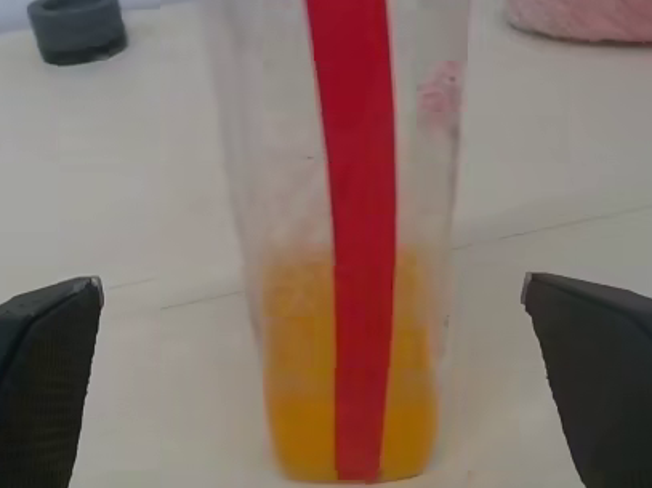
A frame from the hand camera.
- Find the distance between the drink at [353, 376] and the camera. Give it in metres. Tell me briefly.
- From the lens, the drink at [353, 376] is about 0.131 metres away.
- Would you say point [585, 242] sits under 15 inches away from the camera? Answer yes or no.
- yes
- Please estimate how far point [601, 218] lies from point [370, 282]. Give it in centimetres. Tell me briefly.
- The estimated distance from point [370, 282] to point [601, 218] is 15.1 centimetres.
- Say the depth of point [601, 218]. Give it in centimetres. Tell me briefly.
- The distance between the lens and point [601, 218] is 23.7 centimetres.
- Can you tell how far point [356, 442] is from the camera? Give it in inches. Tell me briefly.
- In this image, the depth of point [356, 442] is roughly 5.6 inches.
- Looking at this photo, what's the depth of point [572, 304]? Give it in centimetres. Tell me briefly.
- From the viewpoint of this photo, point [572, 304] is 9.4 centimetres away.
